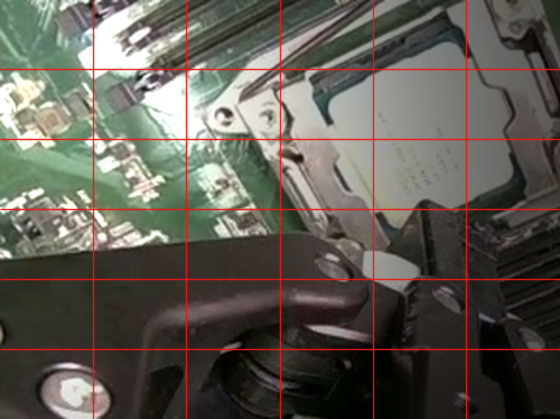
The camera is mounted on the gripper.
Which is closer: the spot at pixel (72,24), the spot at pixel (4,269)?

the spot at pixel (4,269)

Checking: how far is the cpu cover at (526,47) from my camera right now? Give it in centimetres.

19.9 cm

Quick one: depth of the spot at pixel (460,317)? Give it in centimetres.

11.5 cm

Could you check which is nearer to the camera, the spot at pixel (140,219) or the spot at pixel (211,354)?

the spot at pixel (211,354)

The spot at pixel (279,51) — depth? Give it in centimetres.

21.0 cm

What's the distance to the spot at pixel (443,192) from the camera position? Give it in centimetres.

21.1 cm

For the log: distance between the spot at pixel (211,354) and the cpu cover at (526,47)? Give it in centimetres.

13.9 cm

